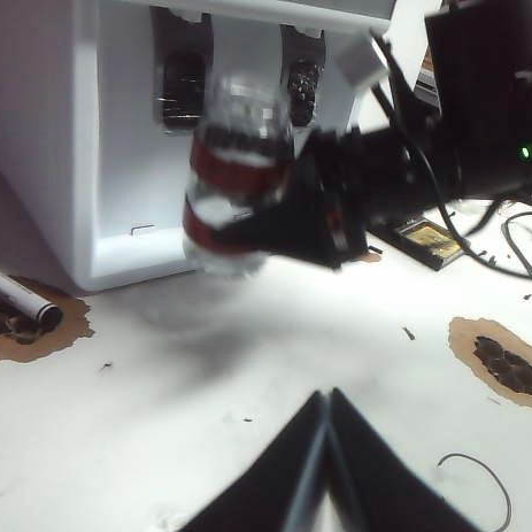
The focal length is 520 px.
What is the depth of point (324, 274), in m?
0.540
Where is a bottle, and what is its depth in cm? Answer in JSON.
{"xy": [241, 138], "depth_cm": 29.8}
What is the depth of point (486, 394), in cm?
44.9
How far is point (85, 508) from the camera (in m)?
0.289
